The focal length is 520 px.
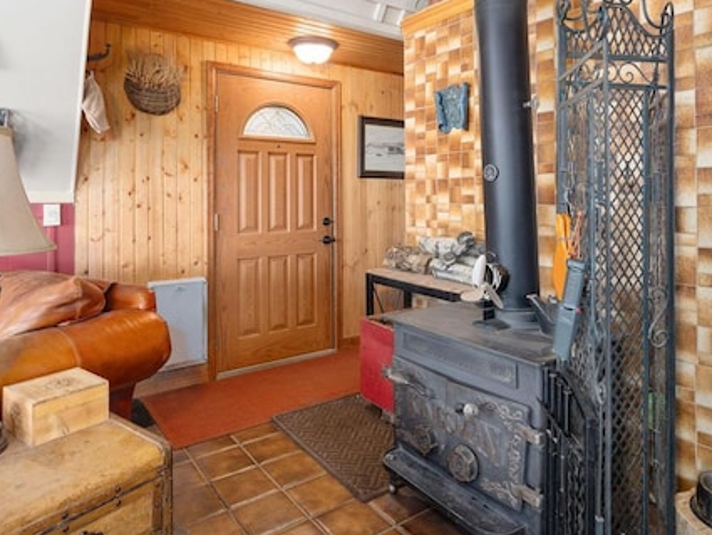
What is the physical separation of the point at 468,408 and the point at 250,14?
238 centimetres

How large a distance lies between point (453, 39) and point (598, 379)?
1.87 meters

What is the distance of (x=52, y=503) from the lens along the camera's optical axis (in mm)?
1191

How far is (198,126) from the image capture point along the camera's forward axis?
339 cm

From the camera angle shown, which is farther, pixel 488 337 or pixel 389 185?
pixel 389 185

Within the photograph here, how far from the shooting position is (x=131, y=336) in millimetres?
1957

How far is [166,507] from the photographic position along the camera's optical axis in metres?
1.44

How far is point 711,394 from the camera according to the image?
1.68 metres

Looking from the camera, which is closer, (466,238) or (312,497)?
(312,497)

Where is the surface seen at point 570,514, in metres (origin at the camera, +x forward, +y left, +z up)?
(1.56, -0.64, -0.73)

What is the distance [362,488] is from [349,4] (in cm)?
248

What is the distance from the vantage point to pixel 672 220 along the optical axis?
162 centimetres

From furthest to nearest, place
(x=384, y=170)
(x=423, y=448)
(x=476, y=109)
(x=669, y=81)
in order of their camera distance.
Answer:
1. (x=384, y=170)
2. (x=476, y=109)
3. (x=423, y=448)
4. (x=669, y=81)

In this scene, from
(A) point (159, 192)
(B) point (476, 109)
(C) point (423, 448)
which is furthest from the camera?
(A) point (159, 192)

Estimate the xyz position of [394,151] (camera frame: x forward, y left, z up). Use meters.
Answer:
(4.28, -0.33, 0.98)

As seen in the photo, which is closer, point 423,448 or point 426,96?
point 423,448

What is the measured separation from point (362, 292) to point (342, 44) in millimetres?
1909

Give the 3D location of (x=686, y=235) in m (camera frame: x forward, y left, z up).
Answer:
(1.69, -1.13, 0.11)

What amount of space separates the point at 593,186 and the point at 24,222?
1523 millimetres

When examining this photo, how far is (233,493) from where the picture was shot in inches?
87.2

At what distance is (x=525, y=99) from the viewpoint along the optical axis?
5.89ft

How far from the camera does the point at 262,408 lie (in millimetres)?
3093

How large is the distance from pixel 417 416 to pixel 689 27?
1647 millimetres
